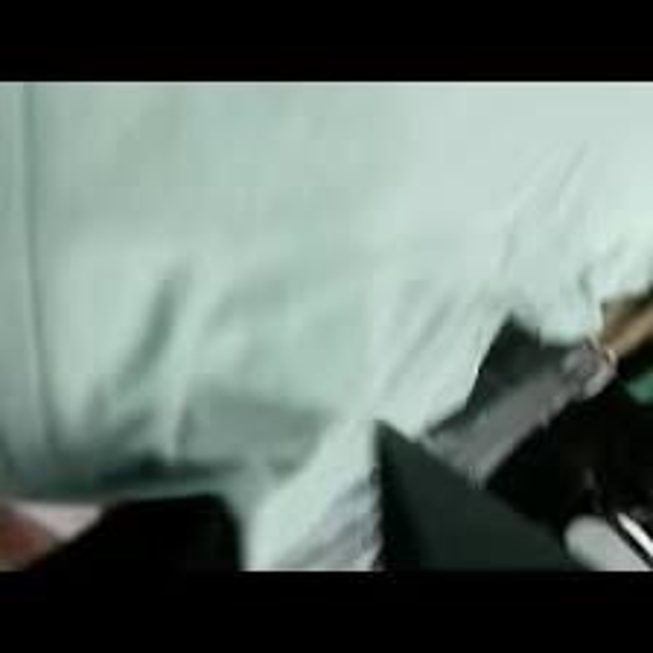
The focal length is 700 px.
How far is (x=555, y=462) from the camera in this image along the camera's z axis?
2.374 ft

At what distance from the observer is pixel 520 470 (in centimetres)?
72.4

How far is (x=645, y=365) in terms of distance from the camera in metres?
0.872
